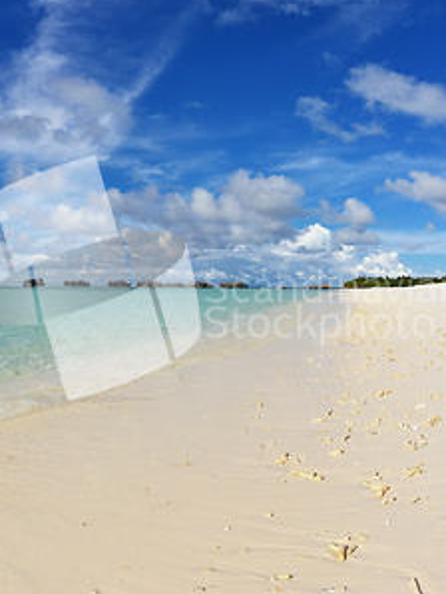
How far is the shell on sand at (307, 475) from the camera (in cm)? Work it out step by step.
Edge pixels: (290, 471), (324, 478)
Real span: about 37.3 cm
Span in pixels = sqrt((324 - 290)^2 + (478 - 471)^2) = 35 px
Focal length: about 520 px
Distance from the camera = focal length * real span / span in pixels = 520 * 37.3 / 35 = 554.2 cm
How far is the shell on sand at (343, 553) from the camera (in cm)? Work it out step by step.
Edge pixels: (328, 549), (357, 549)
Real span: about 22.5 cm
Span in pixels = 357 - 328 = 29 px
Distance from the camera = focal length * real span / span in pixels = 520 * 22.5 / 29 = 403.4 cm
